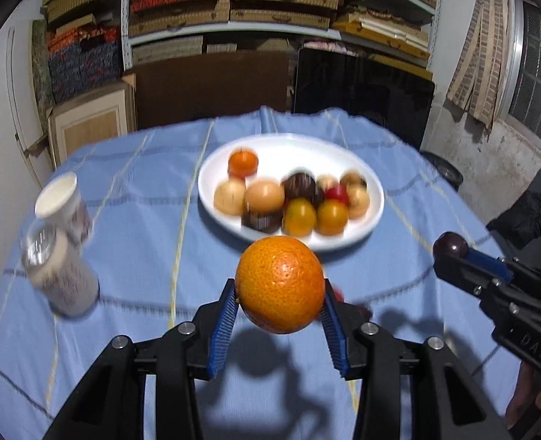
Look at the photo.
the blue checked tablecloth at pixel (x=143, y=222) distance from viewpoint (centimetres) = 27.3
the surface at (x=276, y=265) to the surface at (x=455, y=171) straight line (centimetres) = 162.4
